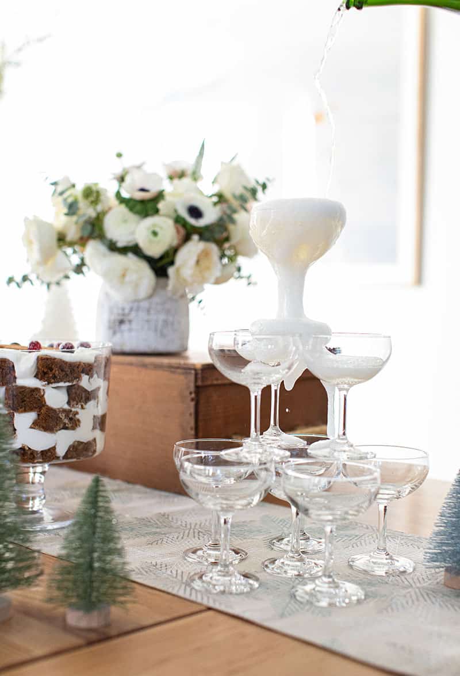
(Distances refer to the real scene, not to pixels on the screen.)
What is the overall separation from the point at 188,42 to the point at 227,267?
75.0 inches

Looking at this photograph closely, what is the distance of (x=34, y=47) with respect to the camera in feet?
11.9

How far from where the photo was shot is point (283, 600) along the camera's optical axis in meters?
0.75

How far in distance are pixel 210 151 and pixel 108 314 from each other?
190 cm

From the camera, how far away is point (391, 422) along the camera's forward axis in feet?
8.41

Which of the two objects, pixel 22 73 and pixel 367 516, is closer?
pixel 367 516

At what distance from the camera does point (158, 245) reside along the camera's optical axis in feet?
4.63

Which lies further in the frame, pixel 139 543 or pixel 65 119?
pixel 65 119

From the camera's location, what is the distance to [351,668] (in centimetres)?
60

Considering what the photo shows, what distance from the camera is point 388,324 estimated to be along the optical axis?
8.34 feet

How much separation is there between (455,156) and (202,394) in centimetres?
141

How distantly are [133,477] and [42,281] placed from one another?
422 millimetres

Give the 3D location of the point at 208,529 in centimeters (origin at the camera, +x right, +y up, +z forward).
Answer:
(-3, -25, 103)

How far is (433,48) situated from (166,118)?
1.36m

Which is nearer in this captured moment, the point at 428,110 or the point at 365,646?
the point at 365,646

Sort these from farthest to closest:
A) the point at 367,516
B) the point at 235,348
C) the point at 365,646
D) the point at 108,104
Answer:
the point at 108,104 → the point at 367,516 → the point at 235,348 → the point at 365,646

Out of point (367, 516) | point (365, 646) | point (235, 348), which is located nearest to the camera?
point (365, 646)

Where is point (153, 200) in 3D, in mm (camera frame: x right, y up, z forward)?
(-144, 258, 1453)

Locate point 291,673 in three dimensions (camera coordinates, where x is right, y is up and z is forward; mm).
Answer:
(47, -257, 591)

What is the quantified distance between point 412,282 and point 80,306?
180cm

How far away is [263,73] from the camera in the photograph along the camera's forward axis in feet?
9.53

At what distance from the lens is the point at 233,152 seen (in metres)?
3.12

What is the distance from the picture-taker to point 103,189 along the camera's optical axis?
4.83ft
